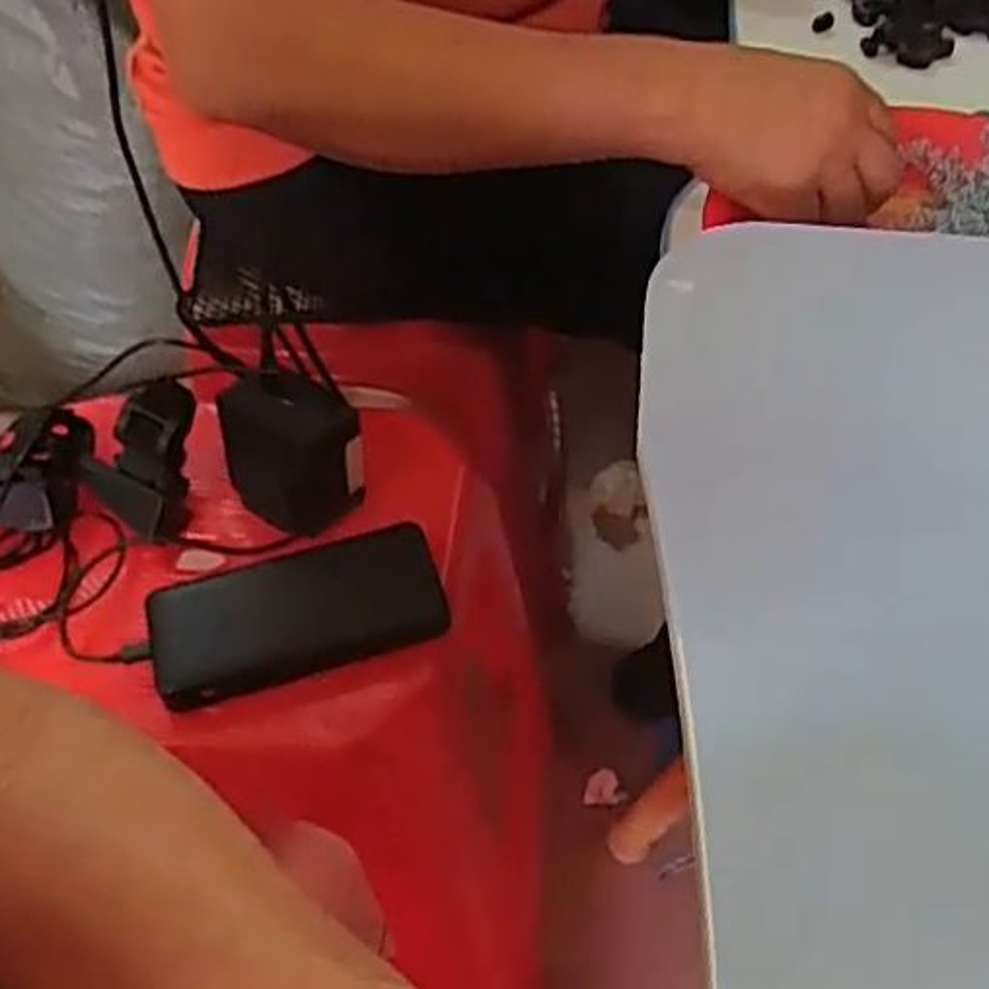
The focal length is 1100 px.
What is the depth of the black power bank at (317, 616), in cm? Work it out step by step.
Edges: (150, 656), (440, 576)
Actual size ≈ 16.5 cm
Size in the image = √((440 - 150)² + (656 - 576)²) = 301 px
Depth = focal length · actual size / size in the image = 1100 · 16.5 / 301 = 60.3 cm
